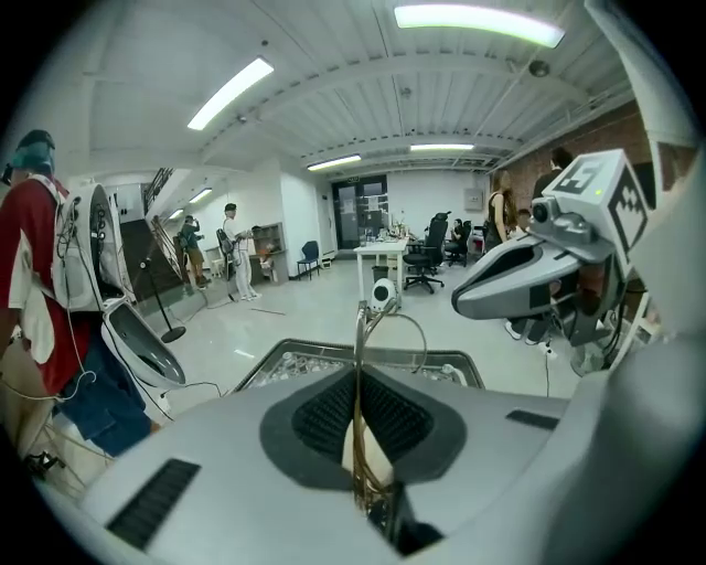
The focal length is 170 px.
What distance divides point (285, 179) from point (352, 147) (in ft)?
5.23

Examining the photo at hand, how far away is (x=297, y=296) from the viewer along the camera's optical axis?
9.003 ft

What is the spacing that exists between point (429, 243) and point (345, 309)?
1680 millimetres

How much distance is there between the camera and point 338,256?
208.24 inches

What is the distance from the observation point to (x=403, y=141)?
8.568 feet

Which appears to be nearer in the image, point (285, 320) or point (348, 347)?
point (348, 347)

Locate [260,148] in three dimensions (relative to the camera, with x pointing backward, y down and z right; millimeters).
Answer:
(-2509, -2699, -1815)

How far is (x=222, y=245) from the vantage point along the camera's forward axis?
2319 millimetres

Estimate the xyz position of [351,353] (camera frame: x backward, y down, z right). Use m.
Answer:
(-0.485, 0.215, -0.002)

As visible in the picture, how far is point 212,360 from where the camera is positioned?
51.60 inches

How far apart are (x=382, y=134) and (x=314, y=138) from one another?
1.30 metres

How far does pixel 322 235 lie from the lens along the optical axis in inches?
179.76

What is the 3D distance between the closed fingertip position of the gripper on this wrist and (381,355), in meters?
0.40

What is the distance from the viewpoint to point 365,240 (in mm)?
2145

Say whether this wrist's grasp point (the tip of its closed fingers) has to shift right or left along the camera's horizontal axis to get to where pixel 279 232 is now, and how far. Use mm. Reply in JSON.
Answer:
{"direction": "left", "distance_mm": 1547}

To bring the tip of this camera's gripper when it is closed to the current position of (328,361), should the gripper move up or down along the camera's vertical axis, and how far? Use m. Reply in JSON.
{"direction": "down", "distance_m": 0.179}

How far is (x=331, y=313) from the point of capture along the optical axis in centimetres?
212.3

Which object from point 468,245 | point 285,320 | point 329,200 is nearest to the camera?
point 285,320

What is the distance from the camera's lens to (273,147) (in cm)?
257.9

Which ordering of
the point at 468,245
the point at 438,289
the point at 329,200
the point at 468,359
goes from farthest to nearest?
1. the point at 329,200
2. the point at 468,245
3. the point at 438,289
4. the point at 468,359

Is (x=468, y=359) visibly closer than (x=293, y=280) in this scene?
Yes

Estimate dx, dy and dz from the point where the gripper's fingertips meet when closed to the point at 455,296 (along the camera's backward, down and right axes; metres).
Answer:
(-0.022, -0.042, 0.083)

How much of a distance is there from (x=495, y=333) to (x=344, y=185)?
204.90 inches

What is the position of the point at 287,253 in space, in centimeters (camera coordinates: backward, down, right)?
(-344.8, -66.4, -141.1)

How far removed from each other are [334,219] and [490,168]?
4749 mm

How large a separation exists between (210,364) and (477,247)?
18.388 feet

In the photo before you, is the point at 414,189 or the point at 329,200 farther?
the point at 329,200
